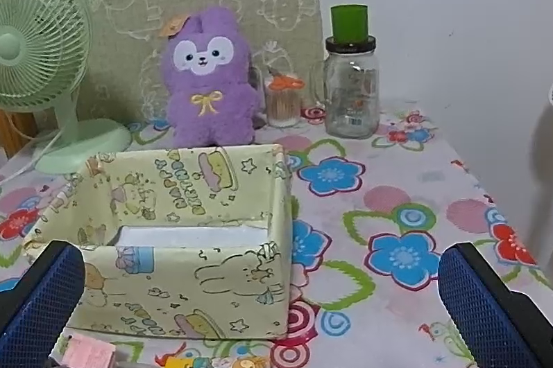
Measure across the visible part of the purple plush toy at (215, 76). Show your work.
Real size: about 12.5 cm
Edges: (164, 82), (248, 73)
Size in the image = sqrt((248 - 164)^2 + (82 - 73)^2) = 84 px
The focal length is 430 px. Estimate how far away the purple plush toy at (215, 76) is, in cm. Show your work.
Distance = focal length * real size / size in the image = 430 * 12.5 / 84 = 64.0 cm
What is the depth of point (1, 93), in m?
0.500
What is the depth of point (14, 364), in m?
0.064
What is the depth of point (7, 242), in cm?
43.0
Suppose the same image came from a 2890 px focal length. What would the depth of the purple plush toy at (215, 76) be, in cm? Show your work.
Distance = focal length * real size / size in the image = 2890 * 12.5 / 84 = 430.1 cm
